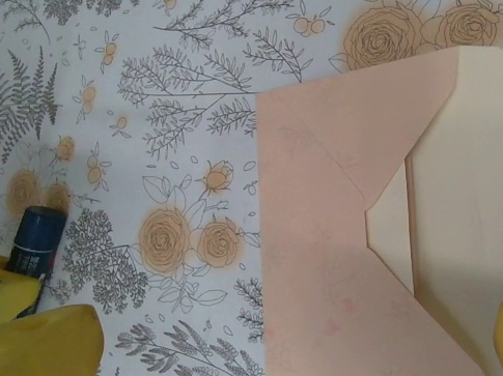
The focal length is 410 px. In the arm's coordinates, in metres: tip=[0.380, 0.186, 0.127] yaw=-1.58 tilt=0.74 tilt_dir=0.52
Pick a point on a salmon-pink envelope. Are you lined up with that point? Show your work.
Salmon-pink envelope: pixel (342, 271)
Going straight down, the gripper lands at: (392, 280)
Offset right in the image ≈ -0.024 m
Offset up in the image ≈ 0.004 m
Image right, in the arm's axes = (cos(yaw), sin(yaw)) = (cos(-1.58), sin(-1.58)) = (-0.009, -1.000)
Image up, in the arm's axes = (-sin(yaw), cos(yaw)) = (1.000, -0.009)
Move = offset right × image right + offset up × image up = -0.024 × (-0.009, -1.000) + 0.004 × (1.000, -0.009) = (0.004, 0.024) m
Goal = tip + move = (0.380, 0.186) + (0.004, 0.024) = (0.384, 0.210) m
Length of the move = √(0.004² + 0.024²) = 0.024 m
Lined up (within 0.02 m)? 0.024 ≥ 0.02, so no
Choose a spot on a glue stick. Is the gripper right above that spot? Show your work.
Glue stick: pixel (36, 241)
Going straight down, the gripper lands at: (392, 280)
Offset right in the image ≈ -0.236 m
Offset up in the image ≈ 0.023 m
Image right, in the arm's axes = (cos(yaw), sin(yaw)) = (cos(-1.58), sin(-1.58)) = (-0.009, -1.000)
Image up, in the arm's axes = (-sin(yaw), cos(yaw)) = (1.000, -0.009)
Move = offset right × image right + offset up × image up = -0.236 × (-0.009, -1.000) + 0.023 × (1.000, -0.009) = (0.025, 0.236) m
Goal = tip + move = (0.380, 0.186) + (0.025, 0.236) = (0.405, 0.422) m
Length of the move = √(0.025² + 0.236²) = 0.237 m
Lined up (within 0.02 m)? 0.237 ≥ 0.02, so no
